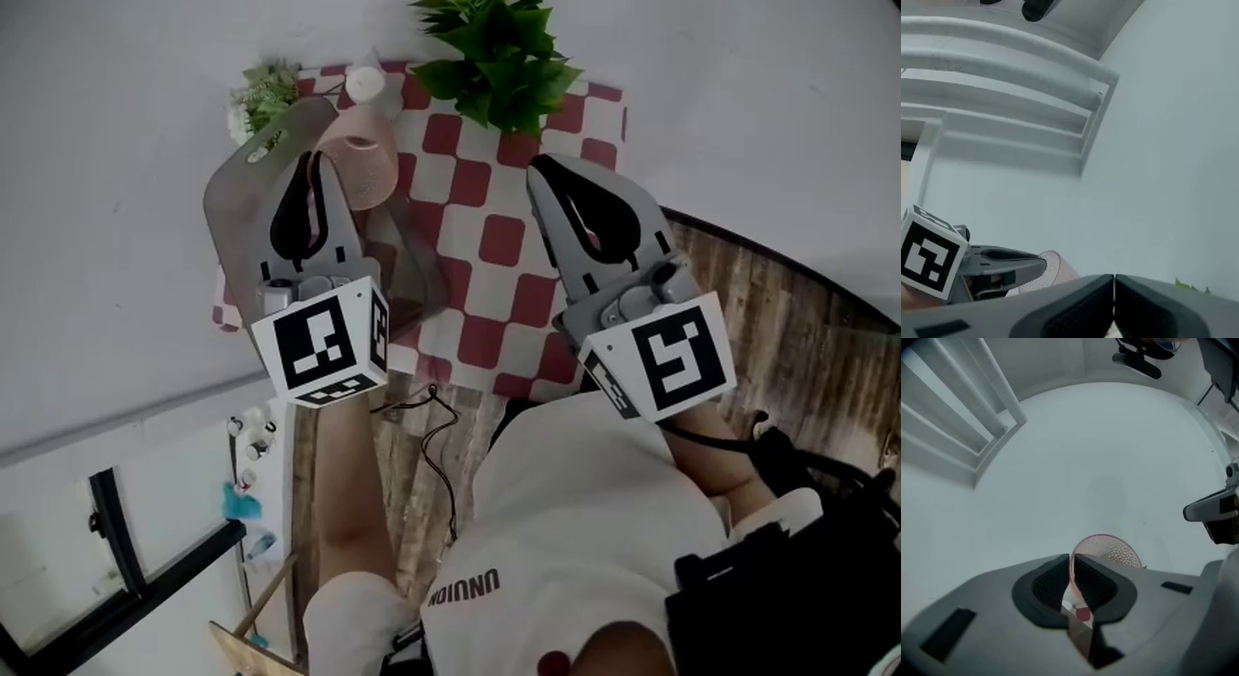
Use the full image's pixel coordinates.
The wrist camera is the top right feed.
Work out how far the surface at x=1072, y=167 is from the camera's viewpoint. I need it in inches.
47.2 inches

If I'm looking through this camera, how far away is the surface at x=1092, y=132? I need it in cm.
111.0 centimetres

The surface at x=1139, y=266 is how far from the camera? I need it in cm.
46.6 centimetres

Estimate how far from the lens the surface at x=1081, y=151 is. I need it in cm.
123.0 centimetres

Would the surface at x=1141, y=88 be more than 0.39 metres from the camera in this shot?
yes

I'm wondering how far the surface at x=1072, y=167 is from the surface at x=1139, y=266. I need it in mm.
836 millimetres

